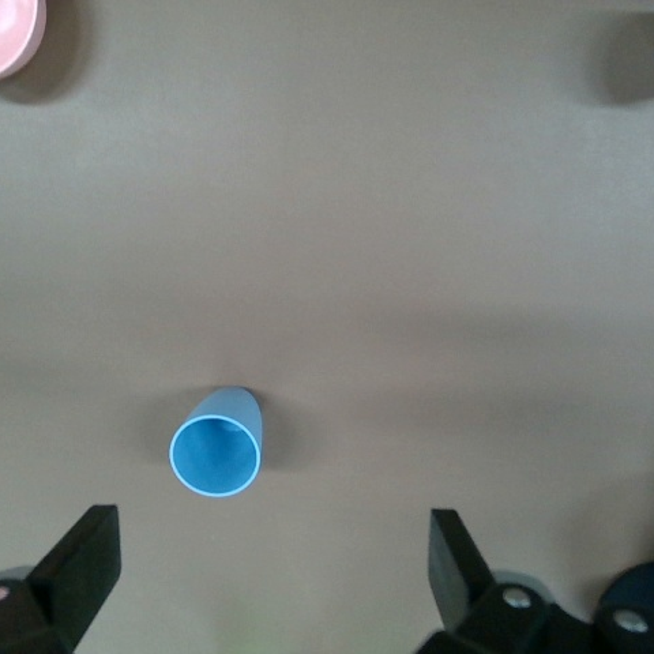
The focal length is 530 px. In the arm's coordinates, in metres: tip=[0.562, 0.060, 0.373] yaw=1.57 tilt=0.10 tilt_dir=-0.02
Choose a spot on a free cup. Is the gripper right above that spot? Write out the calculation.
Free cup: at (217, 447)
Spot straight below the gripper: (300, 307)
Error right in the picture ≈ -0.084 m
Error up in the picture ≈ -0.137 m
Picture right, in the arm's axes = (cos(yaw), sin(yaw)) = (cos(1.57), sin(1.57)) = (0.001, 1.000)
Picture up, in the arm's axes = (-sin(yaw), cos(yaw)) = (-1.000, 0.001)
Move = error right · picture right + error up · picture up = -0.084 · (0.001, 1.000) + (-0.137) · (-1.000, 0.001) = (0.137, -0.084) m
Target = tip + move = (0.562, 0.060) + (0.137, -0.084) = (0.699, -0.024) m
Length of the move = √(0.137² + (-0.084)²) = 0.161 m
Lined up (within 0.02 m)? 0.161 ≥ 0.02, so no
